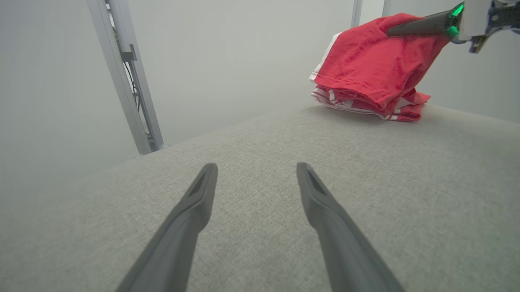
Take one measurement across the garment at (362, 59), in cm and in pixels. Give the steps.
Actual size ≈ 15.0 cm
Endpoints: (325, 51), (425, 73)
Size in pixels = √((425 − 325)² + (73 − 51)²) = 102 px
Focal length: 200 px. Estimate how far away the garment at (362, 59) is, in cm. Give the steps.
Depth = focal length × actual size / size in pixels = 200 × 15.0 / 102 = 29.4 cm
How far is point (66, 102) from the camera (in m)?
0.39
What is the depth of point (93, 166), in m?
0.46
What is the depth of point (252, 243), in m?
0.12
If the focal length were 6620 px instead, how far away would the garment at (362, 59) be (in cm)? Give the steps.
Depth = focal length × actual size / size in pixels = 6620 × 15.0 / 102 = 973.5 cm
